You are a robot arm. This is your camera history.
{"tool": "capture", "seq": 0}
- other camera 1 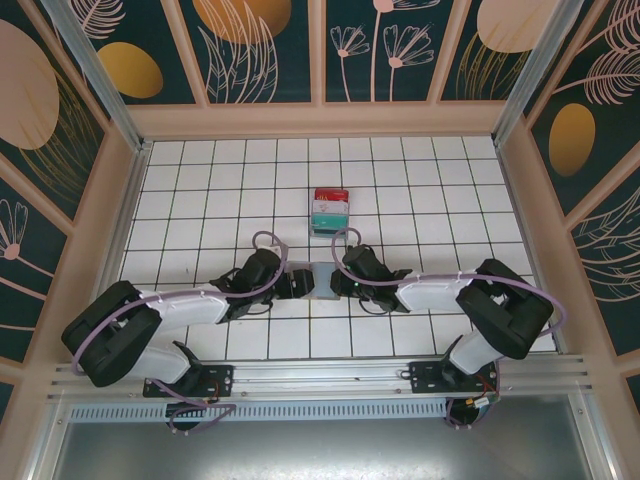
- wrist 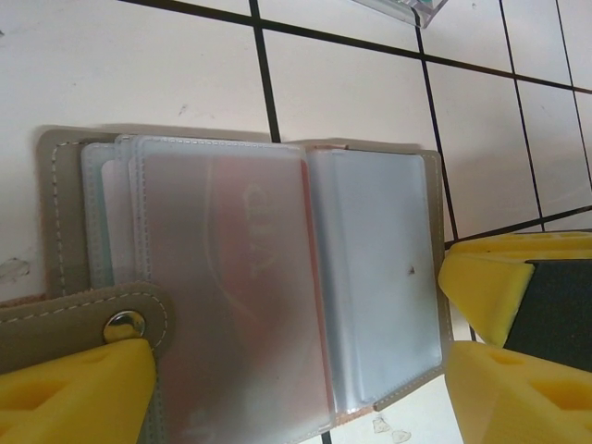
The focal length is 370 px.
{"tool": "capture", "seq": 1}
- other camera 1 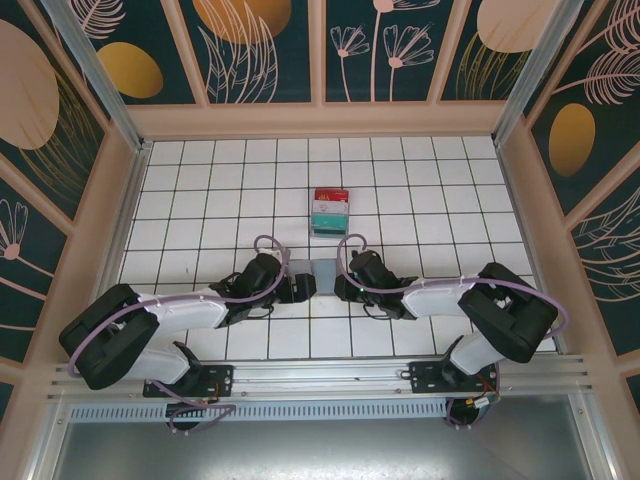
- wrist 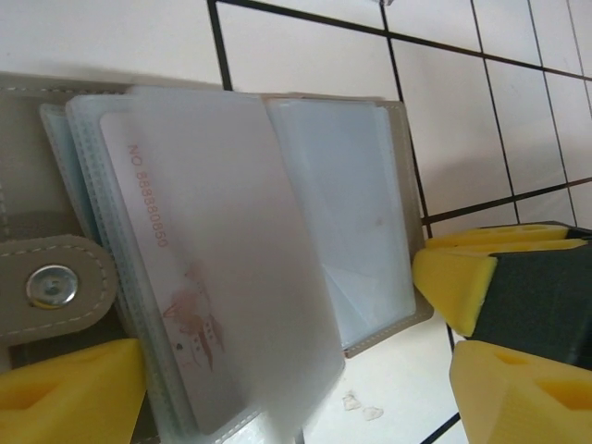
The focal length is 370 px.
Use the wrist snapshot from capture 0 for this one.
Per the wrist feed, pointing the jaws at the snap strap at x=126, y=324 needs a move up.
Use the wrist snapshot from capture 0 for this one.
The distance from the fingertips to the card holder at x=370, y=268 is 0.06 m.
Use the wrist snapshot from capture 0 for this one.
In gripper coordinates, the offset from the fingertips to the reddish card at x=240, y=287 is 0.02 m left, 0.01 m up and 0.02 m forward.
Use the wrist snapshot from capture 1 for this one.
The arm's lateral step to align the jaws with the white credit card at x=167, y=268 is 0.03 m left.
